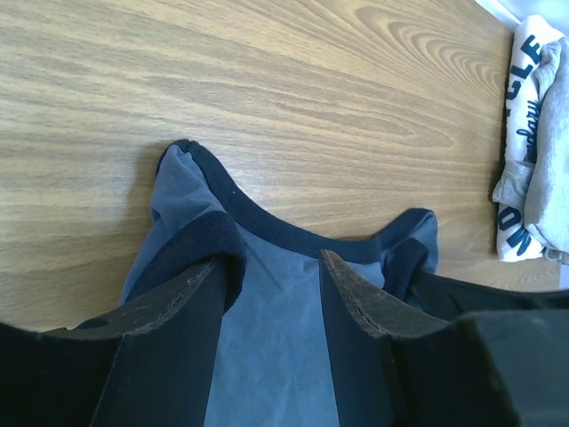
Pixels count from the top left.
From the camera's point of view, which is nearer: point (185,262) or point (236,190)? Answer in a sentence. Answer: Looking at point (185,262) and point (236,190), the camera sits closer to point (185,262).
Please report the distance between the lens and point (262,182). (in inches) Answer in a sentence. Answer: The range from the camera to point (262,182) is 8.0 in.
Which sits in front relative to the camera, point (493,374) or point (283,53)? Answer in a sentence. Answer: In the comparison between point (493,374) and point (283,53), the closer to the camera is point (493,374).
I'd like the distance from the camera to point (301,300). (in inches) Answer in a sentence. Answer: The camera sees point (301,300) at a depth of 8.6 in.
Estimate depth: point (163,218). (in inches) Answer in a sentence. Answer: From the viewpoint of this photo, point (163,218) is 6.0 in away.
